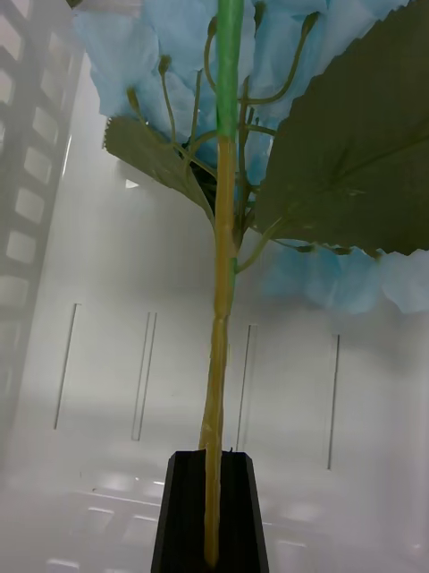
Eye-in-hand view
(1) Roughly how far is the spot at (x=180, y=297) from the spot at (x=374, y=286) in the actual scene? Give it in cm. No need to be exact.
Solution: Approximately 11 cm
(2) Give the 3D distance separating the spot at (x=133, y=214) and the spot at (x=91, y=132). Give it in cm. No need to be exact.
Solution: Approximately 7 cm
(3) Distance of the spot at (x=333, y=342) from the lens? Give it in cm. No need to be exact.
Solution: Approximately 21 cm
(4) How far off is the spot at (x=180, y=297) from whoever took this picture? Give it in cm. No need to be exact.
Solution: Approximately 22 cm
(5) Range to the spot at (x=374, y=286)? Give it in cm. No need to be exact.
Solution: Approximately 17 cm
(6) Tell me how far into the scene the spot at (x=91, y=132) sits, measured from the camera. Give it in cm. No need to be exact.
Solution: Approximately 24 cm
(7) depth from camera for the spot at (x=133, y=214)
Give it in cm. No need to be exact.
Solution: Approximately 23 cm
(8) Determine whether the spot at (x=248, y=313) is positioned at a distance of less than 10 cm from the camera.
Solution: No
